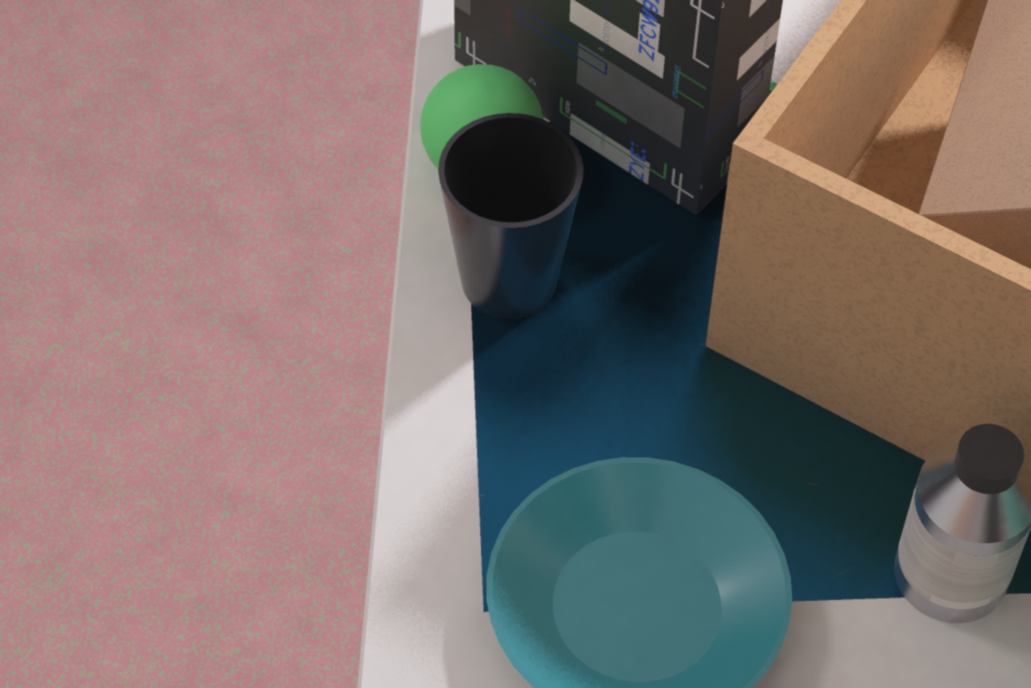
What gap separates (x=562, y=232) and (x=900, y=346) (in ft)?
0.591

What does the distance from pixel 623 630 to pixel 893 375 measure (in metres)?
0.183

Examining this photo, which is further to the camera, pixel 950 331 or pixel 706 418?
pixel 706 418

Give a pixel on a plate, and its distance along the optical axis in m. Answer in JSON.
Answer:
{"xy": [638, 581], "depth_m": 1.211}

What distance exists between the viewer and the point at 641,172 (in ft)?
4.422

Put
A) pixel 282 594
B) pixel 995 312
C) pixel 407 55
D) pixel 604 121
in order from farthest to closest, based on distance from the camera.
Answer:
pixel 407 55, pixel 282 594, pixel 604 121, pixel 995 312

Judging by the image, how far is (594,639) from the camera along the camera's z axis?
1193mm

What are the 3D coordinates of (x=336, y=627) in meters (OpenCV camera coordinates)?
(-0.164, 0.259, 2.254)

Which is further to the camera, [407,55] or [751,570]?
[407,55]

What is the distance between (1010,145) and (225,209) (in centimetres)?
143.3

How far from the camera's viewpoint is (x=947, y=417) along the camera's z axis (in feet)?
3.995

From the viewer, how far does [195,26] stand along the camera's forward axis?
2652 mm

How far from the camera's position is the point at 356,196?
8.293 feet

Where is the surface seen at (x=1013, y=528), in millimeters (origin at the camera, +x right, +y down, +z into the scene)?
(230, 85, 1139)

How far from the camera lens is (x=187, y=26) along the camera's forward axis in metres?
2.652

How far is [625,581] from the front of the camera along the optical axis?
121.1 cm

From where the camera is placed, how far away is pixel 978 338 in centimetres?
115.6

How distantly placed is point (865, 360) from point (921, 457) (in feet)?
0.227
